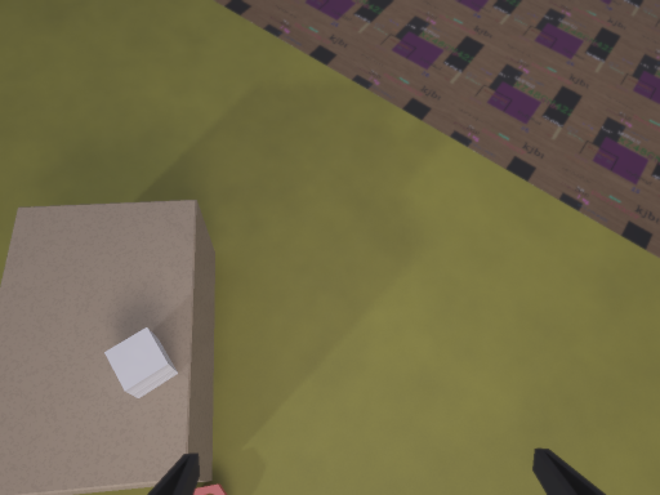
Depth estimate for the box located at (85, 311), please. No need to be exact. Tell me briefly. The distance between the lens and the box located at (85, 311) is 22 cm.
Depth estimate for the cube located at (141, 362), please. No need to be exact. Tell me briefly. The distance between the lens and the cube located at (141, 362) is 20 cm.
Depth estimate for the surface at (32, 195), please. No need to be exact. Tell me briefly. The distance between the lens and the surface at (32, 195) is 32 cm.
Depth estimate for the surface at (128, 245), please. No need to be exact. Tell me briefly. The distance between the lens and the surface at (128, 245) is 24 cm.
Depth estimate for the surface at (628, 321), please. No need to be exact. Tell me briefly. The distance between the lens and the surface at (628, 321) is 31 cm.
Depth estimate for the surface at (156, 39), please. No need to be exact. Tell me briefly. The distance between the lens and the surface at (156, 39) is 40 cm.
